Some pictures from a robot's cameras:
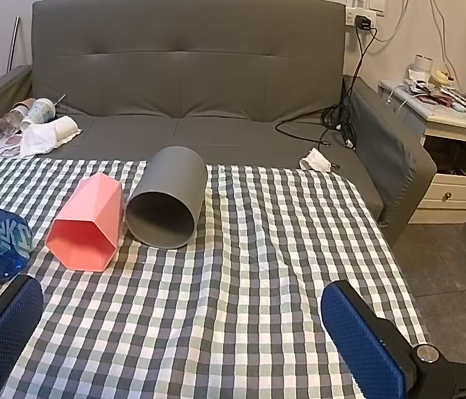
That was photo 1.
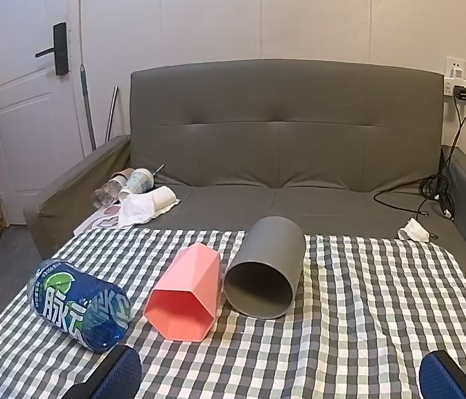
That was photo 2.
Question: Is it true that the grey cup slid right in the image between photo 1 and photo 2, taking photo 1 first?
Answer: Yes

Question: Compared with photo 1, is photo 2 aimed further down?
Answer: No

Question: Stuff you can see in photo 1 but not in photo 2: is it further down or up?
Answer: Down

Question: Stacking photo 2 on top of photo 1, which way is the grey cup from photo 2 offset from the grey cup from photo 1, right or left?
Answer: Right

